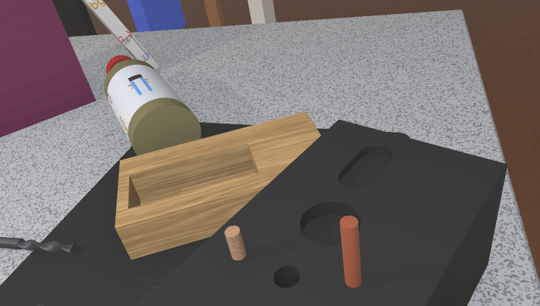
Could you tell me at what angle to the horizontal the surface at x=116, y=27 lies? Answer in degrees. 90°
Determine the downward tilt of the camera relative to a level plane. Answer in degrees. 35°
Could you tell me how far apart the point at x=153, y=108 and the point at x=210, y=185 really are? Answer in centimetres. 6.7 cm
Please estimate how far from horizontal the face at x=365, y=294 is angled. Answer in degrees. 0°
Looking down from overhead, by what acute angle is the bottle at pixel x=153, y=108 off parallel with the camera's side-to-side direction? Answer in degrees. 62°
